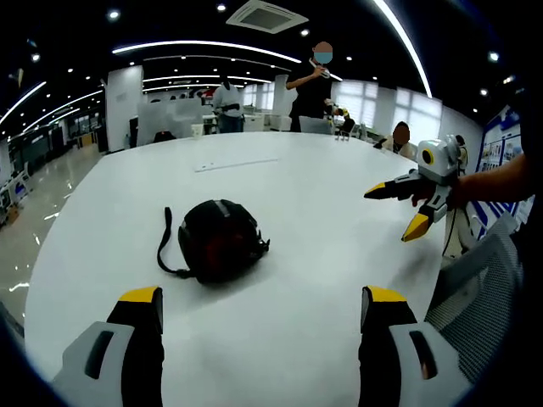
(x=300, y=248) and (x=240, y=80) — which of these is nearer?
(x=300, y=248)

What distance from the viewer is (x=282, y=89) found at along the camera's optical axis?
5.443 metres

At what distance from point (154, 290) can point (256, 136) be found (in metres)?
1.080

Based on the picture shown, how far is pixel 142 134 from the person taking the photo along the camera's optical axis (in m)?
0.857

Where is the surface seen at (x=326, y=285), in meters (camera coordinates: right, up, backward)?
(0.076, -0.101, -0.206)

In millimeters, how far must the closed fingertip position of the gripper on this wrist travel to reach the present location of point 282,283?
100

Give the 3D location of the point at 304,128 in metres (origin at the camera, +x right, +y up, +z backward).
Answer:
(0.331, 0.699, -1.469)

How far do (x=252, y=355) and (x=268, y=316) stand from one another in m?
0.049

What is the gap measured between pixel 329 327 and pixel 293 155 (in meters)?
0.668

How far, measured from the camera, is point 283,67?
439.8 cm

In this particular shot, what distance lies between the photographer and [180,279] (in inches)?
7.64

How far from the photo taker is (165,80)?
175.89 inches

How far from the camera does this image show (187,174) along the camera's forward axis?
0.475 metres

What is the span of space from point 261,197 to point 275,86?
687.1 centimetres

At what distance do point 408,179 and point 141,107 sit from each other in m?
1.327

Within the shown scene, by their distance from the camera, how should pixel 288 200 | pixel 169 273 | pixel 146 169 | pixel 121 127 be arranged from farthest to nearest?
1. pixel 121 127
2. pixel 146 169
3. pixel 288 200
4. pixel 169 273

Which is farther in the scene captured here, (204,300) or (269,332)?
(204,300)

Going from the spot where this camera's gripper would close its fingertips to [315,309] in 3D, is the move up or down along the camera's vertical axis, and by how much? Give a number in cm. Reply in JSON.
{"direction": "down", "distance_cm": 5.9}

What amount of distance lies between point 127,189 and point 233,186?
30.2 cm

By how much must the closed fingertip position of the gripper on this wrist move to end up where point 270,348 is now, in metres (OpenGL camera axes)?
(0.000, -0.081, -0.021)

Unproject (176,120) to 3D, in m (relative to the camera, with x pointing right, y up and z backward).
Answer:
(-0.586, 0.555, -0.955)

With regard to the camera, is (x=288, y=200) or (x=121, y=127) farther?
(x=121, y=127)

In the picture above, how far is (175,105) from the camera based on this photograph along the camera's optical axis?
92.4 cm

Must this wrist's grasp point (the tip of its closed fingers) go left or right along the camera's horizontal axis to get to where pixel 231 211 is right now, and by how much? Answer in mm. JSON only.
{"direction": "left", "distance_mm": 39}

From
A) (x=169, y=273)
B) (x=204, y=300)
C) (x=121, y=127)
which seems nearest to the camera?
(x=204, y=300)

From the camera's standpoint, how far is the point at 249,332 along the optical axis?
0.150 m

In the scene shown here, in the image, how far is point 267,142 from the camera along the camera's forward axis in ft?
3.035
